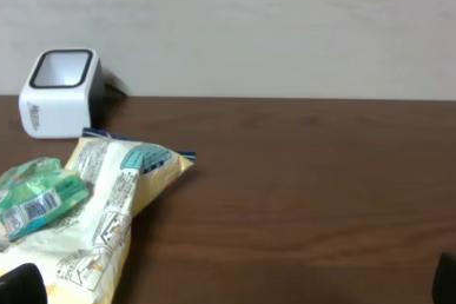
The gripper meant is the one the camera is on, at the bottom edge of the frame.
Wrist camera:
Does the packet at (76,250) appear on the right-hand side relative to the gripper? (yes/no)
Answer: no
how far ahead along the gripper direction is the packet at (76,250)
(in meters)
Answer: 0.145 m
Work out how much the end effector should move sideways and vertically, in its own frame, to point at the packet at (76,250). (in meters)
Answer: left: 0.111 m / down: 0.102 m
